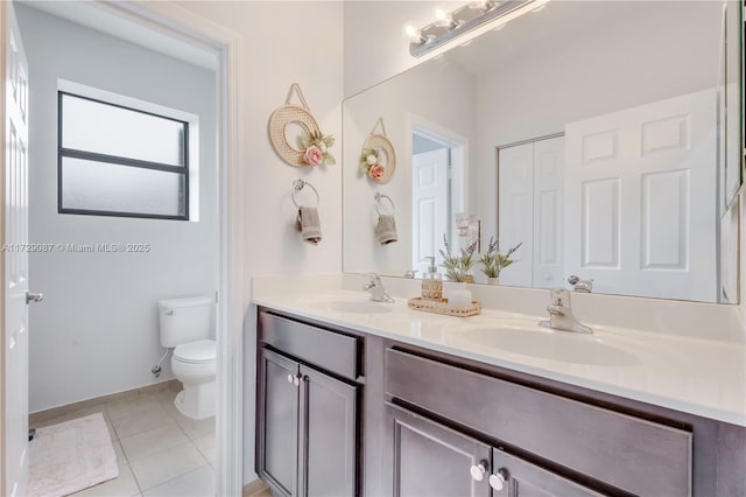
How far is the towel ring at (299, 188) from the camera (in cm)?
174.2
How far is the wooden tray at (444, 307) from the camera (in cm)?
127.3
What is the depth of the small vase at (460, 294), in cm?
124.2
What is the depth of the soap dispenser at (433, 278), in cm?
137.7
